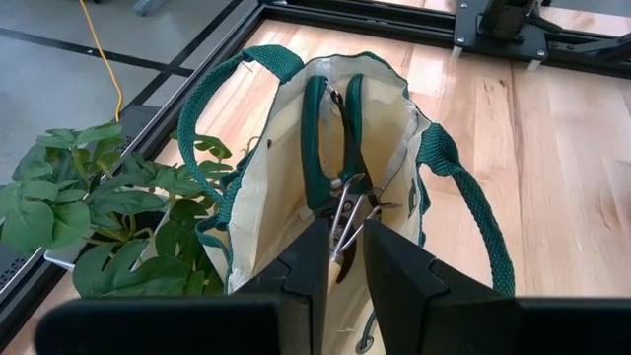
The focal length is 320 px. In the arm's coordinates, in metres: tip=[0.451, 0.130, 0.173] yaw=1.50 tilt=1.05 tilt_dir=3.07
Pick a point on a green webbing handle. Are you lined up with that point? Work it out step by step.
Green webbing handle: at (281, 62)
Where the gripper would land if it went straight down: below the image
Gap right in the image: about -0.032 m
Gap up in the image: about 0.120 m
Image right, in the arm's axes = (cos(yaw), sin(yaw)) = (cos(1.50), sin(1.50)) = (0.071, 0.997)
Image up, in the arm's axes = (-sin(yaw), cos(yaw)) = (-0.997, 0.071)
Move = gap right * image right + gap up * image up = -0.032 * (0.071, 0.997) + 0.120 * (-0.997, 0.071) = (-0.122, -0.023) m
Target = tip + move = (0.451, 0.130) + (-0.122, -0.023) = (0.329, 0.107) m
Distance to move = sqrt((-0.122)^2 + (-0.023)^2) = 0.124 m
Lined up (within 0.02 m)? 0.124 >= 0.02, so no
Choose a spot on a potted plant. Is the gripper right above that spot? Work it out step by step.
Potted plant: at (75, 216)
Where the gripper would land if it went straight down: below the image
Gap right in the image: about -0.142 m
Gap up in the image: about 0.040 m
Image right, in the arm's axes = (cos(yaw), sin(yaw)) = (cos(1.50), sin(1.50)) = (0.071, 0.997)
Image up, in the arm's axes = (-sin(yaw), cos(yaw)) = (-0.997, 0.071)
Move = gap right * image right + gap up * image up = -0.142 * (0.071, 0.997) + 0.040 * (-0.997, 0.071) = (-0.050, -0.139) m
Target = tip + move = (0.451, 0.130) + (-0.050, -0.139) = (0.401, -0.009) m
Distance to move = sqrt((-0.050)^2 + (-0.139)^2) = 0.148 m
Lined up (within 0.02 m)? 0.148 >= 0.02, so no
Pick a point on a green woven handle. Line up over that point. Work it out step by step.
Green woven handle: at (437, 156)
Where the gripper would land if it went straight down: below the image
Gap right in the image: about 0.052 m
Gap up in the image: about 0.061 m
Image right, in the arm's axes = (cos(yaw), sin(yaw)) = (cos(1.50), sin(1.50)) = (0.071, 0.997)
Image up, in the arm's axes = (-sin(yaw), cos(yaw)) = (-0.997, 0.071)
Move = gap right * image right + gap up * image up = 0.052 * (0.071, 0.997) + 0.061 * (-0.997, 0.071) = (-0.057, 0.056) m
Target = tip + move = (0.451, 0.130) + (-0.057, 0.056) = (0.394, 0.186) m
Distance to move = sqrt((-0.057)^2 + 0.056^2) = 0.080 m
Lined up already (within 0.02 m)? 0.080 >= 0.02, so no
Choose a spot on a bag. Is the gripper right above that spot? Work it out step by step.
Bag: at (386, 127)
Where the gripper would land if it went straight down: below the image
Gap right in the image: about 0.037 m
Gap up in the image: about 0.116 m
Image right, in the arm's axes = (cos(yaw), sin(yaw)) = (cos(1.50), sin(1.50)) = (0.071, 0.997)
Image up, in the arm's axes = (-sin(yaw), cos(yaw)) = (-0.997, 0.071)
Move = gap right * image right + gap up * image up = 0.037 * (0.071, 0.997) + 0.116 * (-0.997, 0.071) = (-0.113, 0.045) m
Target = tip + move = (0.451, 0.130) + (-0.113, 0.045) = (0.338, 0.175) m
Distance to move = sqrt((-0.113)^2 + 0.045^2) = 0.122 m
Lined up (within 0.02 m)? 0.122 >= 0.02, so no
